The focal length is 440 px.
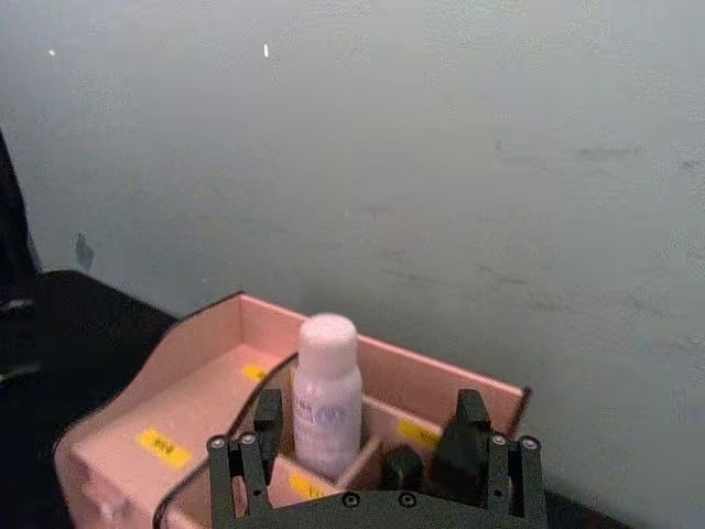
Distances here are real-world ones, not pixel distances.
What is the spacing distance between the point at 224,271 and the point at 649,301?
460mm

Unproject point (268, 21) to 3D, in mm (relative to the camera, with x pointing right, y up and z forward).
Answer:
(-78, 232, 411)

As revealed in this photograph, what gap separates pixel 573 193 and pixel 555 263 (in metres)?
0.055

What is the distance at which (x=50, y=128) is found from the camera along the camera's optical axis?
717 mm

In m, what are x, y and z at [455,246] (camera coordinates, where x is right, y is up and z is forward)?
(0.091, 0.016, 0.375)

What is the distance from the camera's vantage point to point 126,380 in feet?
1.695

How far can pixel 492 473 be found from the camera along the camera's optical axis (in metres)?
0.124

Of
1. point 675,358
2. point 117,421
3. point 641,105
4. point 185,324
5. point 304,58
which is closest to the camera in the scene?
point 641,105

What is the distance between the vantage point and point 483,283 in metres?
0.371

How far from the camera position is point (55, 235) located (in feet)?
2.728

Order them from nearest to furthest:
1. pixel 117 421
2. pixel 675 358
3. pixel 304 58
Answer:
pixel 675 358 < pixel 117 421 < pixel 304 58

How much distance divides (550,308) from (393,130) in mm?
196

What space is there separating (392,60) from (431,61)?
3.4cm

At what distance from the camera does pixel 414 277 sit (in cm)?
40.7

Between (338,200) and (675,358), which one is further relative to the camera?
(338,200)

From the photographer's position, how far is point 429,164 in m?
0.365

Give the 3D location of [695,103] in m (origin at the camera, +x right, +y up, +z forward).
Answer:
(0.208, 0.097, 0.259)

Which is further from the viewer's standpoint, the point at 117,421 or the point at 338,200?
the point at 338,200

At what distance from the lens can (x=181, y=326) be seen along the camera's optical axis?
0.371 meters

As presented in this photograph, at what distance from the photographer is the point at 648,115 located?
27.3 cm

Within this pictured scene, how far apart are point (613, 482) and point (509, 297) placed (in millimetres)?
178

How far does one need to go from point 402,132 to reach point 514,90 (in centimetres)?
9.5

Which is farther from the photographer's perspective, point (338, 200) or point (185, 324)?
point (338, 200)
